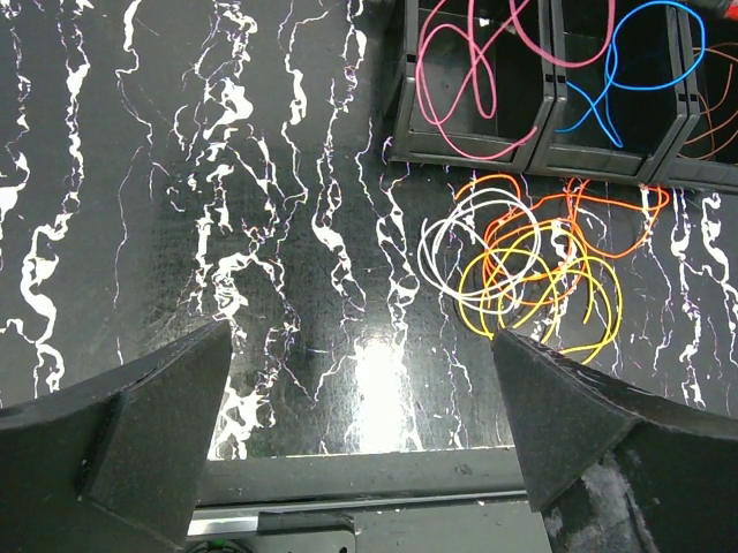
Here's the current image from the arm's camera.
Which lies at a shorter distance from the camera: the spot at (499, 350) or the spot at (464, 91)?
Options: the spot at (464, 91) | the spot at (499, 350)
the spot at (499, 350)
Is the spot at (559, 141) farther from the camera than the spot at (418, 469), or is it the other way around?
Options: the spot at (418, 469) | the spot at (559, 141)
the spot at (559, 141)
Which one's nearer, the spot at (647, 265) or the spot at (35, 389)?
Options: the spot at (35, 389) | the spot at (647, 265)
the spot at (35, 389)
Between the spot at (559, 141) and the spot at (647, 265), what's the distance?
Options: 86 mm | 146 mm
146 mm
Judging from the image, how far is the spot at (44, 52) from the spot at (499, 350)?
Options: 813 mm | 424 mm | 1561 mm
424 mm
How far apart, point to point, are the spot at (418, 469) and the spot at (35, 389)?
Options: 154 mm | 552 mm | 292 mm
292 mm
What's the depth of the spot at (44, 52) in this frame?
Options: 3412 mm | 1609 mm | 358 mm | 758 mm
358 mm
